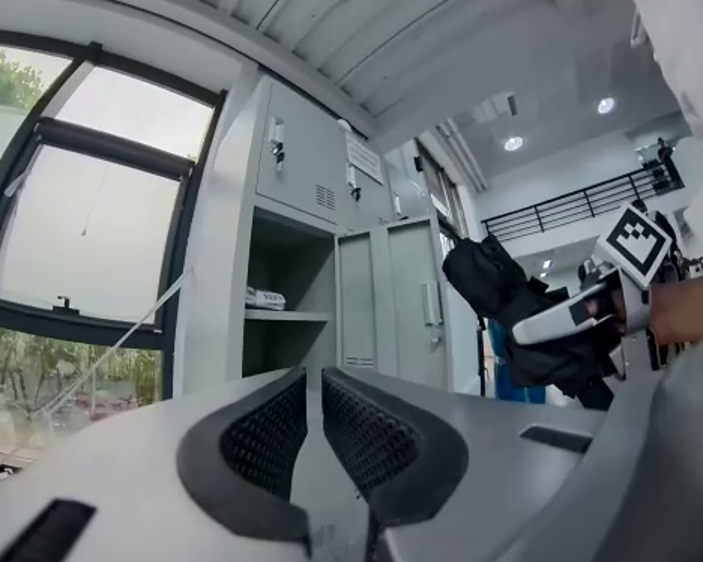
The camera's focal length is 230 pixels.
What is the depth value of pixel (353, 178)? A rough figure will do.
Measured from the camera, pixel (353, 178) is 72 centimeters away.
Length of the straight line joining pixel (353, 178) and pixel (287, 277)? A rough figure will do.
The distance of pixel (353, 178) from pixel (287, 277) is about 41 centimeters.
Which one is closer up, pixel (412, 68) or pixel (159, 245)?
In the depth comparison of pixel (412, 68) and pixel (159, 245), the closer one is pixel (159, 245).
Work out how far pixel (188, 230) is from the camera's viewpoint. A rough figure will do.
The camera sees pixel (188, 230) at a depth of 85 centimeters.
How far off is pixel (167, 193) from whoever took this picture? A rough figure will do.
Pixel (167, 193) has a depth from the camera of 81 centimeters.
